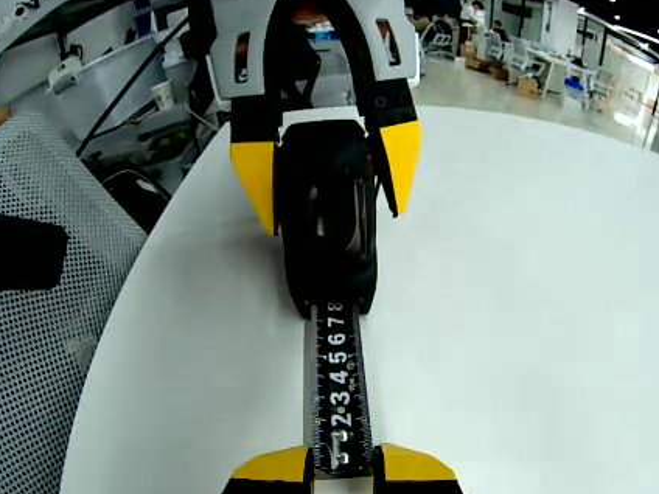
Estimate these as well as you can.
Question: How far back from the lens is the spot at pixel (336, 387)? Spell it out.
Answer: thirteen centimetres

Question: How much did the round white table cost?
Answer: The photo can't show its price.

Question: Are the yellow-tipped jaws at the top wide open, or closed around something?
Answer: They are closed around a black object, holding it between them.

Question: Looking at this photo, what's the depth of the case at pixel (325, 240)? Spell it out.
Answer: fourteen centimetres

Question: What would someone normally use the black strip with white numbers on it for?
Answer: It is normally used for measuring lengths.

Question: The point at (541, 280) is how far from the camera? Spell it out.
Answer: eighteen centimetres

